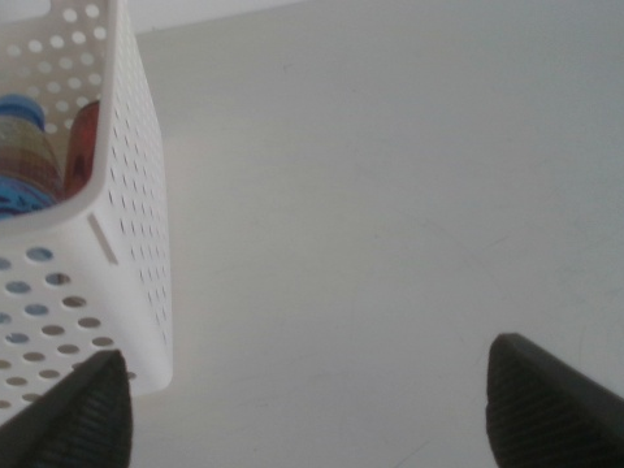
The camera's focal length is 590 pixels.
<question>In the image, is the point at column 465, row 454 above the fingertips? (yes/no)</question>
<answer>no</answer>
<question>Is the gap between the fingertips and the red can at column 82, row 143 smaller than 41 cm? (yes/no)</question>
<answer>yes</answer>
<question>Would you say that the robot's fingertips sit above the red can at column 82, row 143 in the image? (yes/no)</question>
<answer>no</answer>
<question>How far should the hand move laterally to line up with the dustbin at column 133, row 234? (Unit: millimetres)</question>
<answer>left: 76</answer>
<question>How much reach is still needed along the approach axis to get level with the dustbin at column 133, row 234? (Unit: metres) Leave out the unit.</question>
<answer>0.143</answer>
